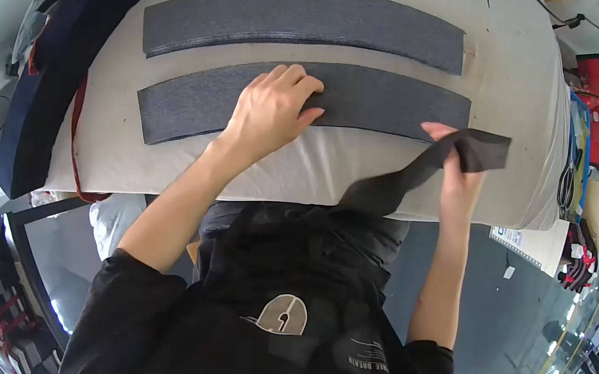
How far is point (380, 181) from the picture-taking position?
0.386 m

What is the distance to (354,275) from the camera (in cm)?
37.0

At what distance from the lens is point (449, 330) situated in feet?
0.939

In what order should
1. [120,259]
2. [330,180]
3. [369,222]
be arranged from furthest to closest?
[369,222]
[330,180]
[120,259]

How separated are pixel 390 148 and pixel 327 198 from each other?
12.1 cm

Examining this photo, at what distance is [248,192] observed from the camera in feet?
1.262

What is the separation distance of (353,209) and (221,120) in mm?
234

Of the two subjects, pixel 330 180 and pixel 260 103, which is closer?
pixel 260 103

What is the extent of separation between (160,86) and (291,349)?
0.379 m

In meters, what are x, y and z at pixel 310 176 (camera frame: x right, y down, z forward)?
(0.016, -0.016, 0.380)

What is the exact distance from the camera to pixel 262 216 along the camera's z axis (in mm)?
430

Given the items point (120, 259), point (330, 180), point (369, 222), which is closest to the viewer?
point (120, 259)

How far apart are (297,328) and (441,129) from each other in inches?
11.64

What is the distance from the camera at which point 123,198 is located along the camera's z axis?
0.925 metres

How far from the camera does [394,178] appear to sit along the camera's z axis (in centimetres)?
38.0

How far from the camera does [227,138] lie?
0.284 m

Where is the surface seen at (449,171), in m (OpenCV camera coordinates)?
(0.172, -0.023, 0.266)

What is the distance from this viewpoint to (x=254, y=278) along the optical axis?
0.332 meters

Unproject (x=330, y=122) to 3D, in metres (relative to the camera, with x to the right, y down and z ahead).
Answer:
(0.041, -0.086, 0.343)

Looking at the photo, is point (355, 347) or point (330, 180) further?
point (330, 180)

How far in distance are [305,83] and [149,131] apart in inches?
9.15

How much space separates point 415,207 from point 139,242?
0.398 metres
